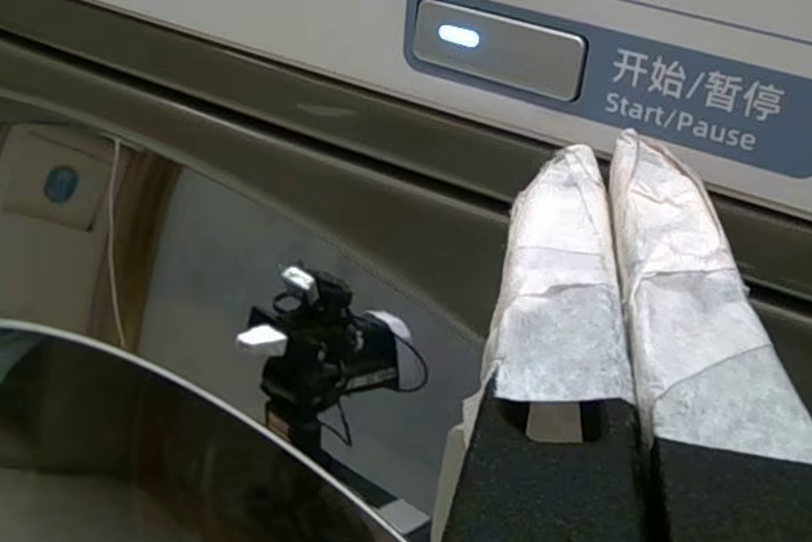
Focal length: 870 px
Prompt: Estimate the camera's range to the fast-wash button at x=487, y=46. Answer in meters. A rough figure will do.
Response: 0.15m

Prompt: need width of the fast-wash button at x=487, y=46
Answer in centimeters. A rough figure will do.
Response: 1cm

